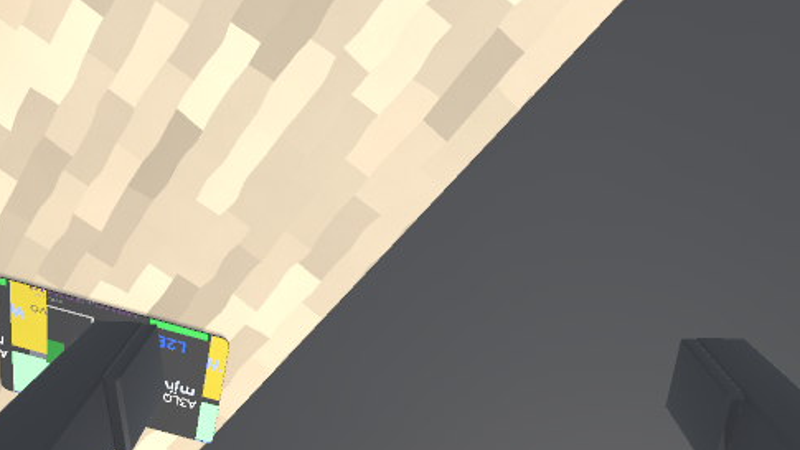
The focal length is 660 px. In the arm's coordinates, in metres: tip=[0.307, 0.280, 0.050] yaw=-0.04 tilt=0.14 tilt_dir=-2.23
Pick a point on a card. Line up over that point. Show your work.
Card: pixel (63, 317)
Spot straight below the gripper: (436, 142)
Gap right in the picture: about -0.131 m
Gap up in the picture: about -0.072 m
Picture right, in the arm's axes = (cos(yaw), sin(yaw)) = (cos(-0.04), sin(-0.04)) = (0.999, -0.040)
Picture up, in the arm's axes = (-sin(yaw), cos(yaw)) = (0.040, 0.999)
Move = gap right * picture right + gap up * picture up = -0.131 * (0.999, -0.040) + (-0.072) * (0.040, 0.999) = (-0.134, -0.067) m
Target = tip + move = (0.307, 0.280) + (-0.134, -0.067) = (0.173, 0.213) m
Distance to move = sqrt((-0.134)^2 + (-0.067)^2) = 0.150 m
Lined up to begin with (within 0.02 m)? 0.150 >= 0.02, so no
